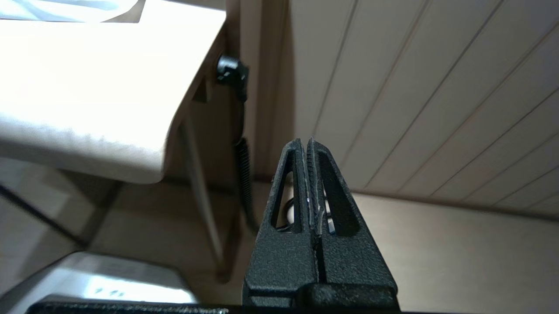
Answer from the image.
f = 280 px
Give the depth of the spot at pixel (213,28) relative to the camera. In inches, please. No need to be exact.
14in
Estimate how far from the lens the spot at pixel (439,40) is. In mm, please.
547mm
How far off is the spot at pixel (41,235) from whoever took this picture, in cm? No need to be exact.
94cm
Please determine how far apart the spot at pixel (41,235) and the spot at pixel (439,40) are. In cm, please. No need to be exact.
128cm
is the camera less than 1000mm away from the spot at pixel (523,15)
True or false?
True
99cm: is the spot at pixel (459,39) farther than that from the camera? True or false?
False
